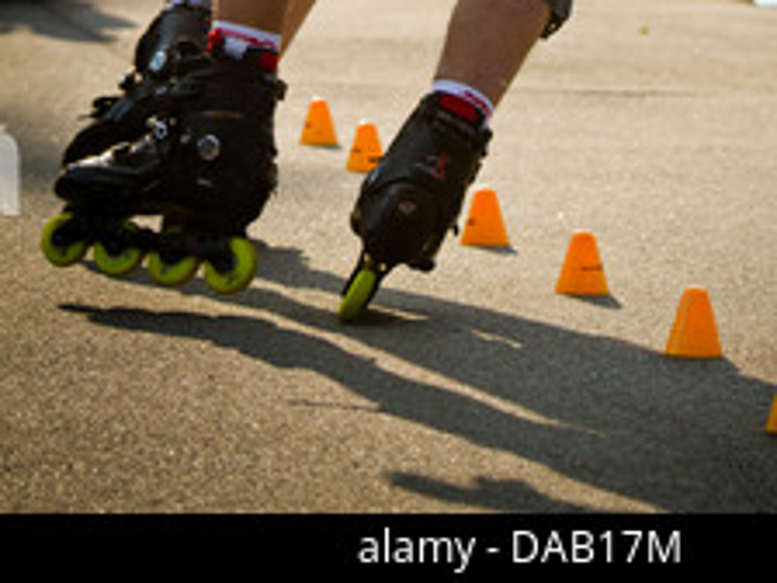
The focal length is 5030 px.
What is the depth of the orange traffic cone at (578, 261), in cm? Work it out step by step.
Endpoints: (582, 231), (582, 299)
Actual size ≈ 11.1 cm
Size in the image = 299 − 231 = 68 px
Depth = focal length × actual size ÷ size in the image = 5030 × 11.1 ÷ 68 = 821.1 cm
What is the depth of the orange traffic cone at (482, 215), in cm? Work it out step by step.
Endpoints: (485, 186), (485, 250)
Actual size ≈ 11.3 cm
Size in the image = 250 − 186 = 64 px
Depth = focal length × actual size ÷ size in the image = 5030 × 11.3 ÷ 64 = 888.1 cm
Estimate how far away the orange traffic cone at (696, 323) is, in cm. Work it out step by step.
Endpoints: (693, 286), (693, 359)
Actual size ≈ 10.7 cm
Size in the image = 359 − 286 = 73 px
Depth = focal length × actual size ÷ size in the image = 5030 × 10.7 ÷ 73 = 737.3 cm
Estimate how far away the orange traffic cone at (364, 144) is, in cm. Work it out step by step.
Endpoints: (373, 123), (358, 174)
Actual size ≈ 10.8 cm
Size in the image = √((373 − 358)² + (174 − 123)²) = 53 px
Depth = focal length × actual size ÷ size in the image = 5030 × 10.8 ÷ 53 = 1025.0 cm
